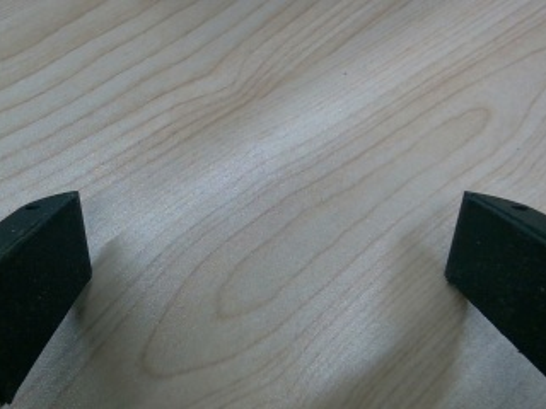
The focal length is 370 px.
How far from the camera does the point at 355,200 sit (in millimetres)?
107

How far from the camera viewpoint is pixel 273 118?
0.116 metres

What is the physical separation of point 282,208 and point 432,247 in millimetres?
41

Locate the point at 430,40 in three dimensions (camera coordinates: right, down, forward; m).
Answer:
(0.055, -0.058, 0.135)

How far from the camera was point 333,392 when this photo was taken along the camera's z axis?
86mm

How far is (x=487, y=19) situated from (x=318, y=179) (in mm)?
94

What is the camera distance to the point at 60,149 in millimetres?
105

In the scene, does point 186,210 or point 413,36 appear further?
point 413,36

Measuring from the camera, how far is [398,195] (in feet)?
0.356

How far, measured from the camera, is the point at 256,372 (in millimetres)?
86

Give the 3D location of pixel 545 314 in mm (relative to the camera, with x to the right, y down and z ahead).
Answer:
(46, 19, 68)

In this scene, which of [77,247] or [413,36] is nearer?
[77,247]

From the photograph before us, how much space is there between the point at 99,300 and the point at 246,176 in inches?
2.01

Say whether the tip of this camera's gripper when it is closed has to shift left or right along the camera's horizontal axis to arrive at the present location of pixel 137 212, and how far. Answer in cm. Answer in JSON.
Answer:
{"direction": "left", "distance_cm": 3.6}

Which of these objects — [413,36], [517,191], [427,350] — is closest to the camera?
[427,350]

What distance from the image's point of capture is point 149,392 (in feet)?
0.269

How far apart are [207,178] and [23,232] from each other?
5.2 centimetres

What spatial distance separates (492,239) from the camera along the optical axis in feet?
0.254

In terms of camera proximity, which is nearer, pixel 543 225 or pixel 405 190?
pixel 543 225

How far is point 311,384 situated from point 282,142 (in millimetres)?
66

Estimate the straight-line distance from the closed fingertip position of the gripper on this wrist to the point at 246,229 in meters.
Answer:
0.015

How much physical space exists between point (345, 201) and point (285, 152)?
23mm

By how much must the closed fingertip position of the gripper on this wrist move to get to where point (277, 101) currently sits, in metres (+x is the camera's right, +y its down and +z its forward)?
(0.003, -0.040, 0.004)

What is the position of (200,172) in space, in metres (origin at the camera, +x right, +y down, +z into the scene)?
(-0.021, -0.009, 0.106)

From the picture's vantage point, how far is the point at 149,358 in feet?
0.278

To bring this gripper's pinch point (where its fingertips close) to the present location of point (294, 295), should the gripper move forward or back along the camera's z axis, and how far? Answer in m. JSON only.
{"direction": "back", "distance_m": 0.020}

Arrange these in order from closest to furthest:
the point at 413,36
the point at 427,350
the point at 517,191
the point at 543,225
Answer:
the point at 543,225
the point at 427,350
the point at 517,191
the point at 413,36
